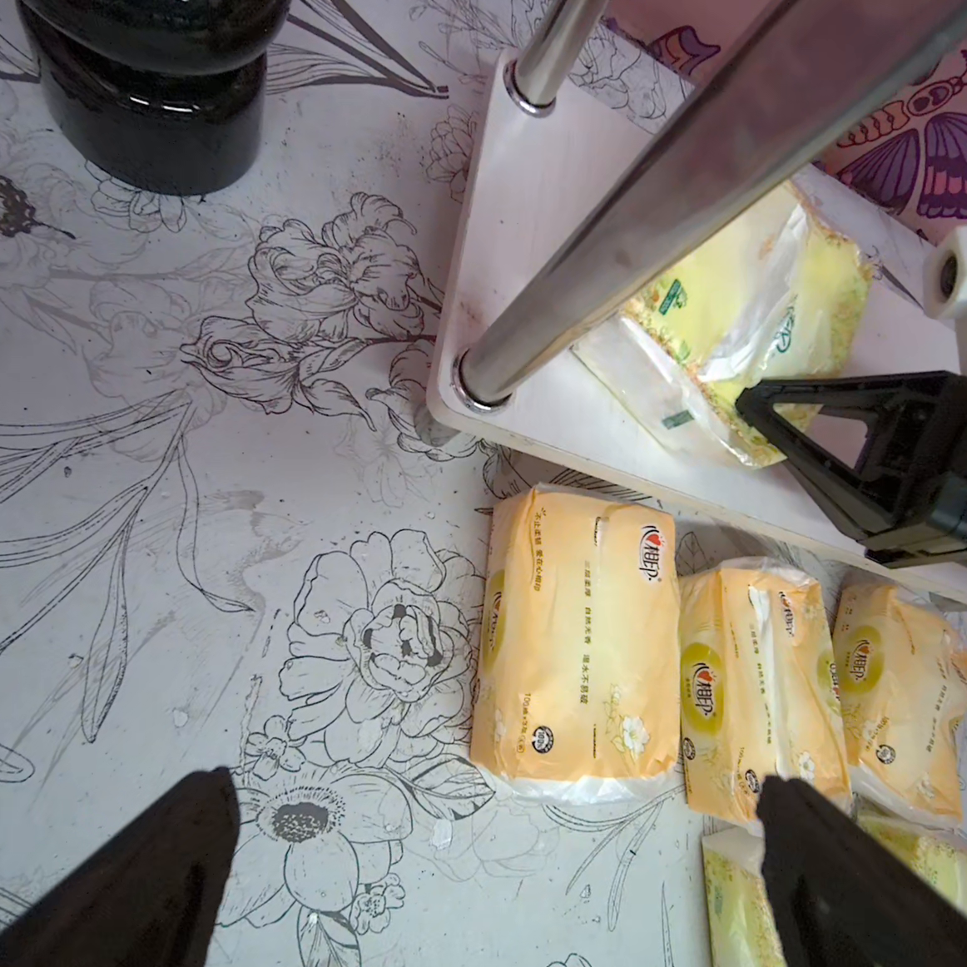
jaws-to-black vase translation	left by 128 mm, up by 124 mm, forward by 186 mm
